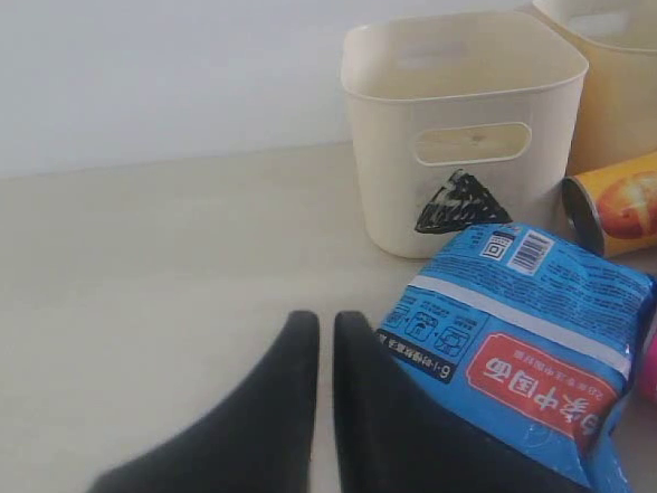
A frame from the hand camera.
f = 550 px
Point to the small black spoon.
I don't see the small black spoon anywhere in the frame.
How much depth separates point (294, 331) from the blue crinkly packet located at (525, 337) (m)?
Just about 0.175 m.
